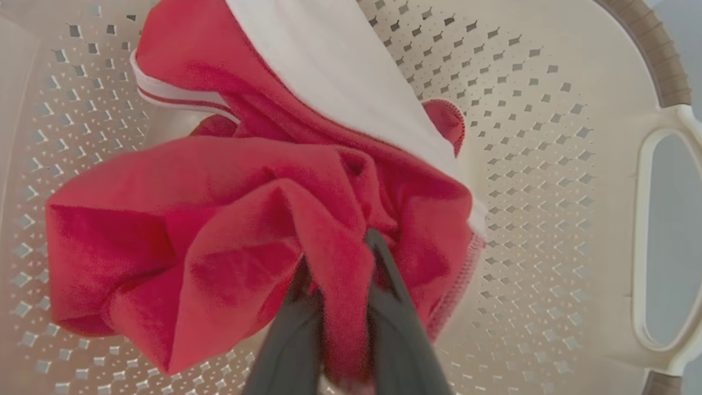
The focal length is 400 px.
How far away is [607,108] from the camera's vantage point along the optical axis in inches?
6.75

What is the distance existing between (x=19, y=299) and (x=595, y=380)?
0.864 feet

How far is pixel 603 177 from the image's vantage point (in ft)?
0.587

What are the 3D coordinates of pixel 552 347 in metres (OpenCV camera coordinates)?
(0.096, 0.072, 0.193)

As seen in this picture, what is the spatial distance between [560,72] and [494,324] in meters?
0.136

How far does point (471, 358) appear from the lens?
0.227m

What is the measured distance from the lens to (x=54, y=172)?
0.634 ft

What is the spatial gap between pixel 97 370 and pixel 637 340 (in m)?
0.244

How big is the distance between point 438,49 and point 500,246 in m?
0.116

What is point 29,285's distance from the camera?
0.615 ft

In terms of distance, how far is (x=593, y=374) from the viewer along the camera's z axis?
0.173 metres

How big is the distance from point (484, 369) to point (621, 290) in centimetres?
8.3

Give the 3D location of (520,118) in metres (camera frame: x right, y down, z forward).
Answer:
(0.089, -0.042, 0.208)

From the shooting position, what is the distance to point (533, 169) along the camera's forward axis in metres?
0.212

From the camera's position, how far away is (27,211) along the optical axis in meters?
0.185

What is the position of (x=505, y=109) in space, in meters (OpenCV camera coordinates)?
(0.083, -0.047, 0.212)

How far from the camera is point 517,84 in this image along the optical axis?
0.198 metres

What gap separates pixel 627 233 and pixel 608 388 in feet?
0.213
